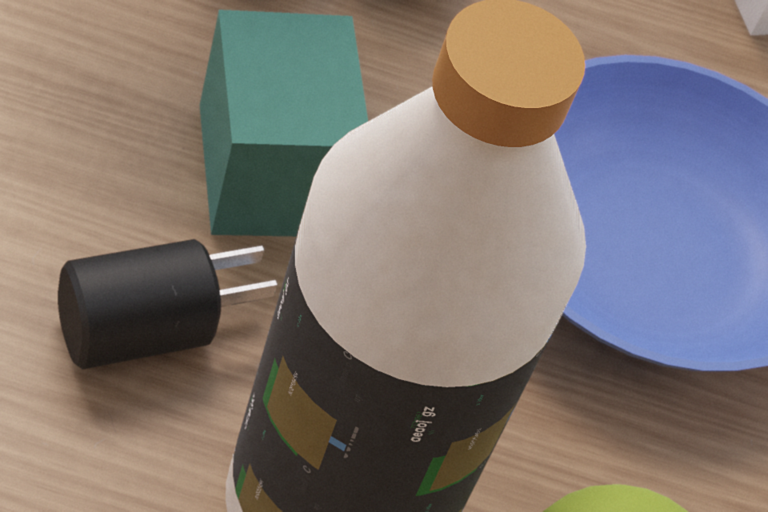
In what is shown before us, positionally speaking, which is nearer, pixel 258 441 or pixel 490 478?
pixel 258 441

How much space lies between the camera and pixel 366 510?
0.496 meters

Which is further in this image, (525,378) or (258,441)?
(258,441)

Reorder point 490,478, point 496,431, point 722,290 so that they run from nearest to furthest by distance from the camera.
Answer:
1. point 496,431
2. point 490,478
3. point 722,290

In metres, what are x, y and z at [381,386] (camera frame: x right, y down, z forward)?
(-0.001, 0.031, 0.451)

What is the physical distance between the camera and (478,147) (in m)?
0.409

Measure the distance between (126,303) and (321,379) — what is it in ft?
0.342

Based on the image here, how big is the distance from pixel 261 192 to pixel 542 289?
0.174 m

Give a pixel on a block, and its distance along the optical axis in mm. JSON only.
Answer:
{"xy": [274, 114], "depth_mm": 578}

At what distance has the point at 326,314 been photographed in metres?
0.446

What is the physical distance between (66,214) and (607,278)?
0.174 m

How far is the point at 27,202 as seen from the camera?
59.9 cm

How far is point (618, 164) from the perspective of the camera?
652 millimetres

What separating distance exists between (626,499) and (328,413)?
9.8 centimetres

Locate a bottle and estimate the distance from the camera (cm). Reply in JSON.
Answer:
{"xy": [422, 283], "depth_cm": 42.6}

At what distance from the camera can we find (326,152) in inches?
22.76

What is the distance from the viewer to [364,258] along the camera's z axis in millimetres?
430

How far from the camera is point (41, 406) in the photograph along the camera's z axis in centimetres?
55.8

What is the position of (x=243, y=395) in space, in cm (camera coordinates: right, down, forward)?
(-4.2, 4.2, 57.4)
